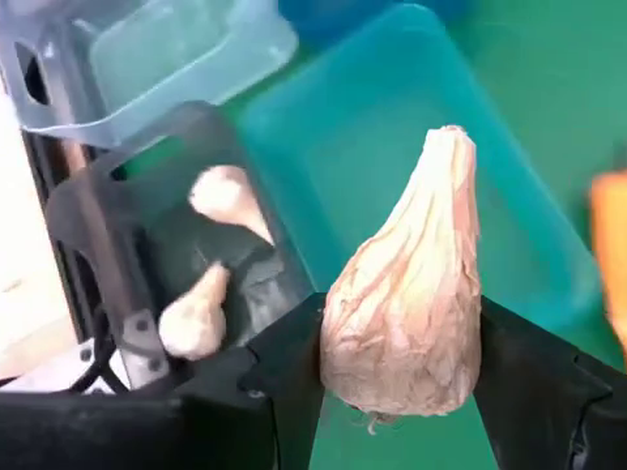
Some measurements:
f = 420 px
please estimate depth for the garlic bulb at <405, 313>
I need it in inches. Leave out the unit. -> 3.3
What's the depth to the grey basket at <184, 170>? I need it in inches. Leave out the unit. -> 12.5
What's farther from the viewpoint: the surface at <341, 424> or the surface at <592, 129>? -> surface at <341, 424>
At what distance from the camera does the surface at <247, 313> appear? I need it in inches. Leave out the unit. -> 11.7
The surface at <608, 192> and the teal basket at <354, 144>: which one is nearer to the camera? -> surface at <608, 192>
